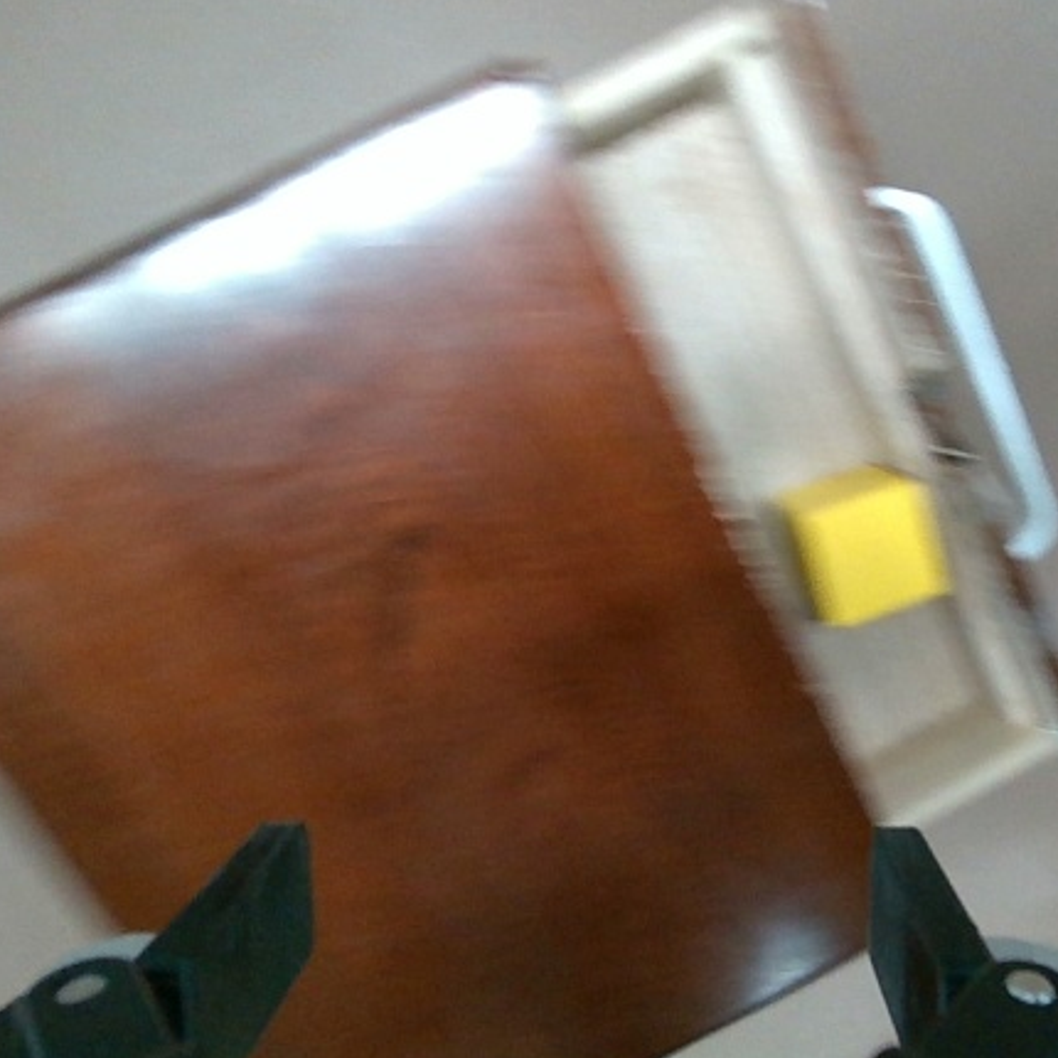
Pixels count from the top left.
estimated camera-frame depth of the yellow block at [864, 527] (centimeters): 51
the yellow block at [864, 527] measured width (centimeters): 8
